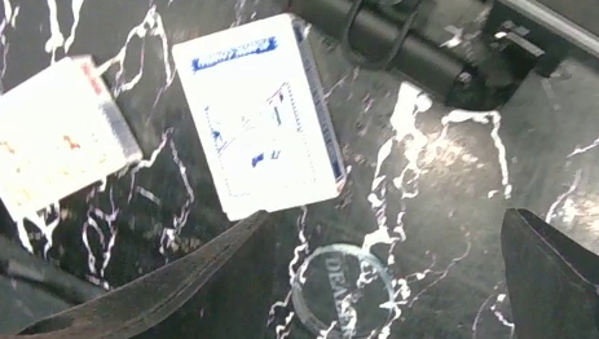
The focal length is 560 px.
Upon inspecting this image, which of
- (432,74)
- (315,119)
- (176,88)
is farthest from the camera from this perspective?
(176,88)

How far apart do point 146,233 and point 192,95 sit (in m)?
0.103

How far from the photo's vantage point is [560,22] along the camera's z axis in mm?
196

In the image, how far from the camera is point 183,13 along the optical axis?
314 mm

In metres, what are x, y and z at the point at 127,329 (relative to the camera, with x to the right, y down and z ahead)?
(-0.021, 0.020, 0.077)

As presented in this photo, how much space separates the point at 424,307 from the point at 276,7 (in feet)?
0.589

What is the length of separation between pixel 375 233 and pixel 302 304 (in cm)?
6.2

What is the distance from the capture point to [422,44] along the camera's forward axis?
247 millimetres

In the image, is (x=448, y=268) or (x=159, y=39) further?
(x=159, y=39)

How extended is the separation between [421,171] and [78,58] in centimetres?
19.9

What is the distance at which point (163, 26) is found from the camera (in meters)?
0.320

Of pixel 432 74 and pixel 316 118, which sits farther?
pixel 316 118

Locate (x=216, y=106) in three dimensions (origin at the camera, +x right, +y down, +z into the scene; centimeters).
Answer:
(-4.1, -3.2, 29.9)

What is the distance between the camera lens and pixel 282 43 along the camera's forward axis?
27.7 cm

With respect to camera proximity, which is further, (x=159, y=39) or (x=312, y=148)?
(x=159, y=39)

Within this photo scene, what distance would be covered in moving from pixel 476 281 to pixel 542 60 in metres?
0.132

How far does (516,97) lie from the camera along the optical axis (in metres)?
0.259

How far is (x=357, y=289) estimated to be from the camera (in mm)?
313

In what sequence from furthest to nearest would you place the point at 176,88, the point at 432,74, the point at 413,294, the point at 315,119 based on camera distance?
the point at 176,88 → the point at 413,294 → the point at 315,119 → the point at 432,74

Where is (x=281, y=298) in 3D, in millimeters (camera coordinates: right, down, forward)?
(-9, 75, 338)

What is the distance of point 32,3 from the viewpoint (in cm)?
34.7

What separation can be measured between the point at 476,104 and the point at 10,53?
277mm

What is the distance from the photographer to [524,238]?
0.385ft
